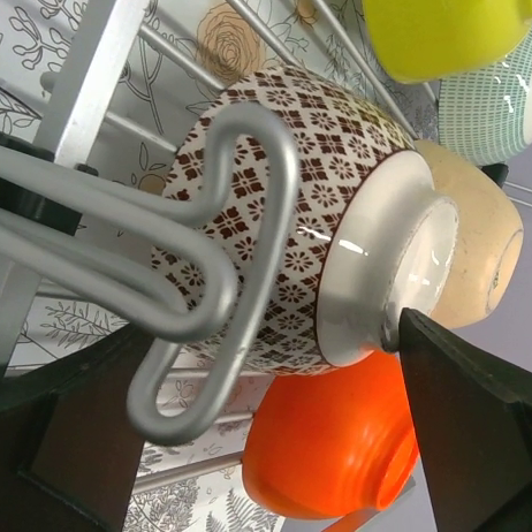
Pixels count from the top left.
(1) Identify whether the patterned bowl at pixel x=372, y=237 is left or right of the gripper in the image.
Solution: right
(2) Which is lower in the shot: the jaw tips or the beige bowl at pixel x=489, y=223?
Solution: the jaw tips
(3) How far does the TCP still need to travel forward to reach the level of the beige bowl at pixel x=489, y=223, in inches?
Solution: 3.0
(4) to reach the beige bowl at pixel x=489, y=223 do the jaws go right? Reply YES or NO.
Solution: YES
